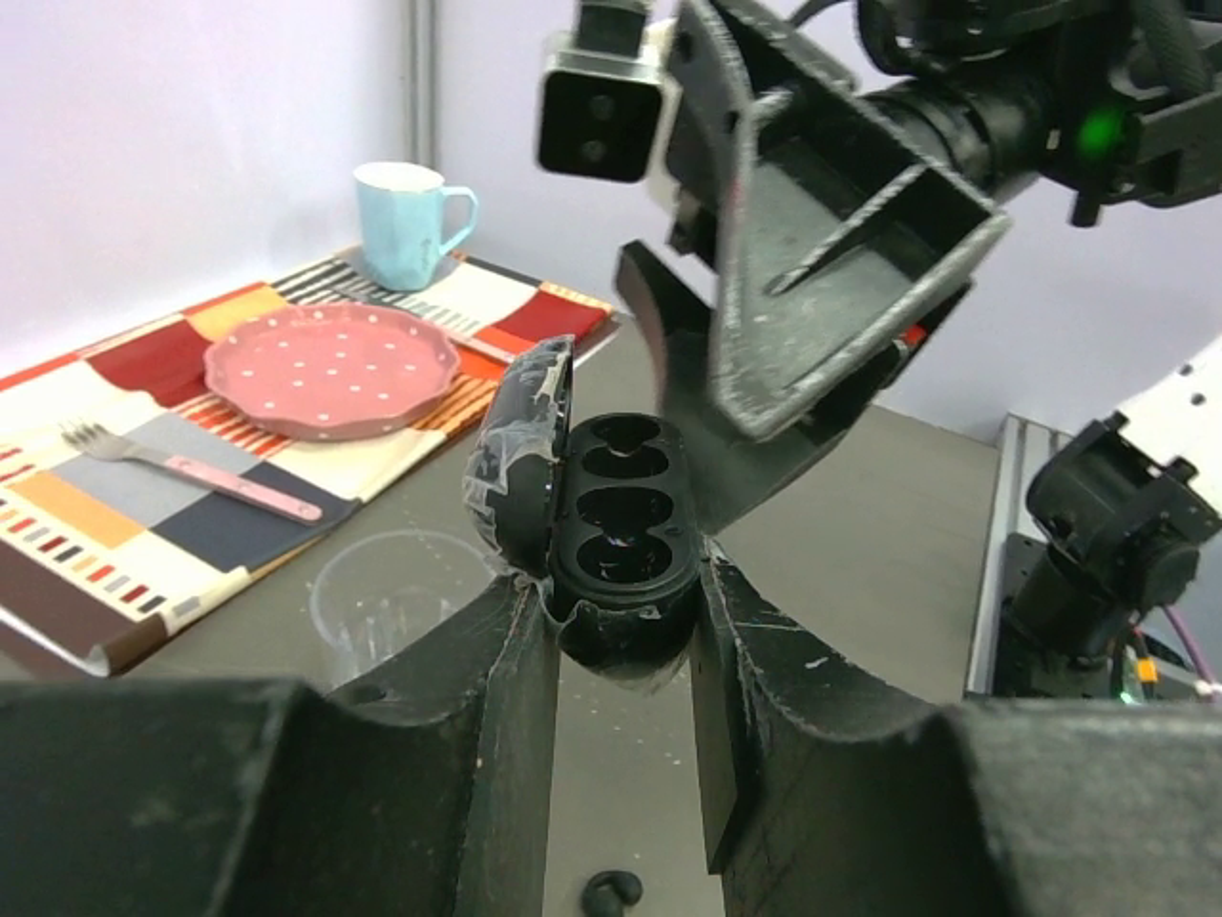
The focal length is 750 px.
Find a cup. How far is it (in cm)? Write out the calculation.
Pixel: (401, 195)
Edges: (417, 165), (417, 289)
Size in pixels = 289 − 165 = 124 px
Physical size ≈ 12.2 cm
Depth = focal length × physical size ÷ size in pixels = 750 × 12.2 ÷ 124 = 73.8 cm
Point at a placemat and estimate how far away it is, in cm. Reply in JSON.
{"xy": [121, 553], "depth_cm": 44.3}
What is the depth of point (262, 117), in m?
0.710
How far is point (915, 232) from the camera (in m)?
0.175
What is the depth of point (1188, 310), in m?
0.643
